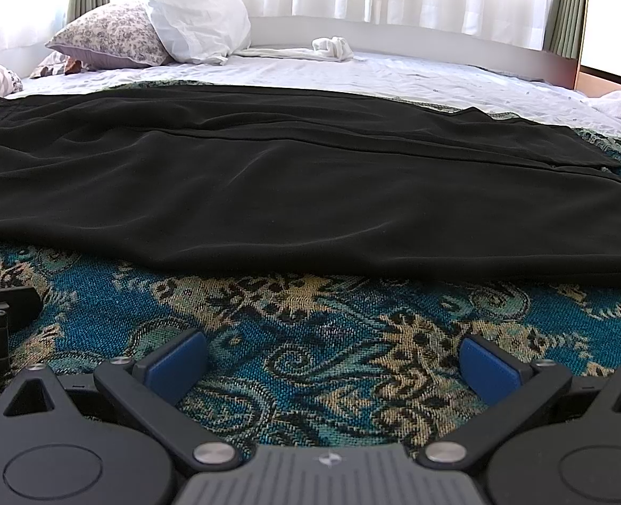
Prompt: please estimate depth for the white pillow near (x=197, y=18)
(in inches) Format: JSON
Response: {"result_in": 38.8}

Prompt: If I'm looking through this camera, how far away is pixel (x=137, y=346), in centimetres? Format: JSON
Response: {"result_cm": 14.5}

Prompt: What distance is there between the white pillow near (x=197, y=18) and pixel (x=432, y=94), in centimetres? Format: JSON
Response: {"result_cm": 74.0}

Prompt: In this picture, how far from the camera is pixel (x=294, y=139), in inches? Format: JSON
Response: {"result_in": 13.4}

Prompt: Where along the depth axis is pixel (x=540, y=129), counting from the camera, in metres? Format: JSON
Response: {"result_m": 0.502}

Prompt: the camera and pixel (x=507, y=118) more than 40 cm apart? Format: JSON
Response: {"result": true}

